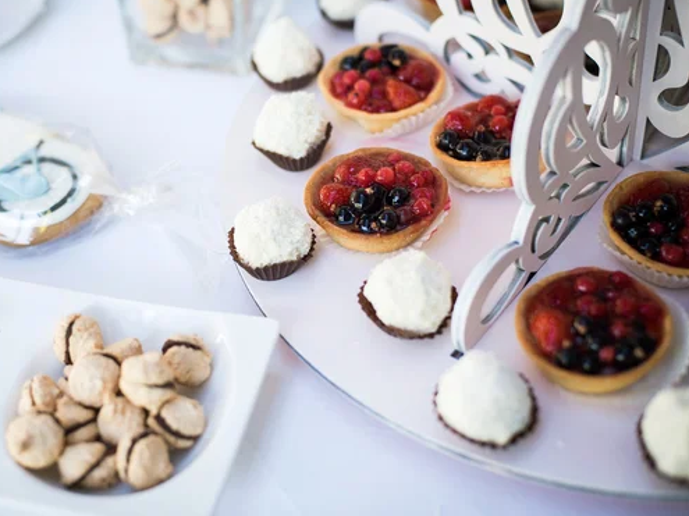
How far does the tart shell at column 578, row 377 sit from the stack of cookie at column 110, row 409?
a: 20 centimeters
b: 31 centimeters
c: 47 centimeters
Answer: a
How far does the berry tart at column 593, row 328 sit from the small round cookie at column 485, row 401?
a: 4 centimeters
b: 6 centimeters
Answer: b
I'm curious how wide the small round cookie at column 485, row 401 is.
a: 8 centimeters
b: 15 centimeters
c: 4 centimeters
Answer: c
